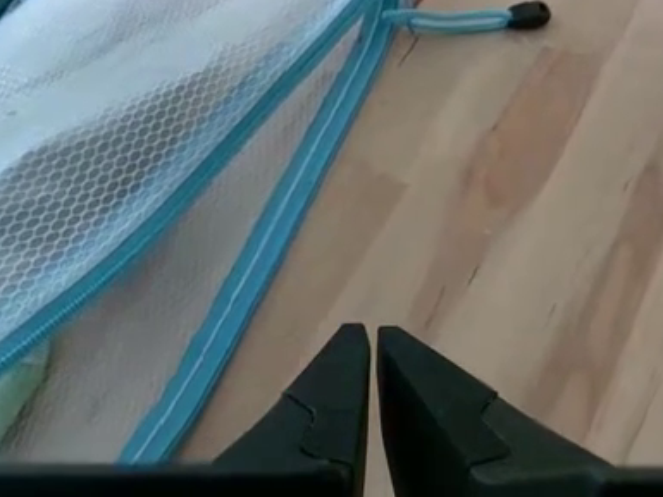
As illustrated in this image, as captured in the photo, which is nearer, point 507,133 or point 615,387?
point 615,387

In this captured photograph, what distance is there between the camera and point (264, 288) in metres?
0.210

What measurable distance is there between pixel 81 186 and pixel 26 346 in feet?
0.193

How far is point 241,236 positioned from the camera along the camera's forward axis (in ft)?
0.737

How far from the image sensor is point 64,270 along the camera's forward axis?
15.8 centimetres

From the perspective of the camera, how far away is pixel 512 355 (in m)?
0.183

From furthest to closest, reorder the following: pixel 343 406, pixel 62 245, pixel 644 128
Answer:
1. pixel 644 128
2. pixel 62 245
3. pixel 343 406

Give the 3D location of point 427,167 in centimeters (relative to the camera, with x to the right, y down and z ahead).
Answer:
(3.9, -3.3, 22.6)

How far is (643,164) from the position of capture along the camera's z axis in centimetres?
20.9

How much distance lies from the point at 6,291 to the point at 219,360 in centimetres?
7.5

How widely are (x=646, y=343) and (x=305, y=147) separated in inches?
5.80

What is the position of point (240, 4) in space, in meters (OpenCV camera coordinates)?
(-0.041, -0.110, 0.250)

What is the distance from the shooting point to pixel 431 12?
0.863 feet

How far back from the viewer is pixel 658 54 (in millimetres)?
233

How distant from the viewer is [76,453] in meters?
0.192

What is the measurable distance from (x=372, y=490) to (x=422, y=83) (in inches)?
6.69

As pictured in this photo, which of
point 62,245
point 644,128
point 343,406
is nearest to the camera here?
point 343,406

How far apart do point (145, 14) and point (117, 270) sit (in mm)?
154

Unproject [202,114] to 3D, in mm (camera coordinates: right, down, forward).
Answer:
(-47, -48, 200)

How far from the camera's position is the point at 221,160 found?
0.656ft

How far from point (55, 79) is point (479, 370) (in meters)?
0.213

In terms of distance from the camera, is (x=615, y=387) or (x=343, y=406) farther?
(x=615, y=387)

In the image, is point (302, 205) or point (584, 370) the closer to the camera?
point (584, 370)
